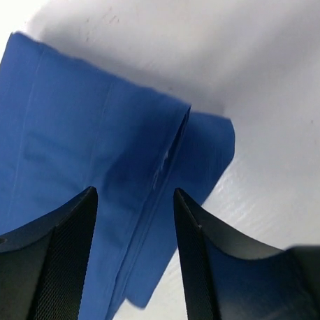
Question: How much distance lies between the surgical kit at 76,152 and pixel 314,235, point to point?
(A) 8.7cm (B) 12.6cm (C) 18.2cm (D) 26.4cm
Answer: (C) 18.2cm

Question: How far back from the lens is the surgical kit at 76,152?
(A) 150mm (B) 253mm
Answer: (A) 150mm

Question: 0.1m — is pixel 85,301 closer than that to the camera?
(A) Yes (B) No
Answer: (B) No

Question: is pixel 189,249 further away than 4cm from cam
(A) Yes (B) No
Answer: (A) Yes

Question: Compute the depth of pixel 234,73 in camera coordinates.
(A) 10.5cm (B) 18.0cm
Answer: (B) 18.0cm

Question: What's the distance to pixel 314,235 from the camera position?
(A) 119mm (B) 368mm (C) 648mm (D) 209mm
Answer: (D) 209mm

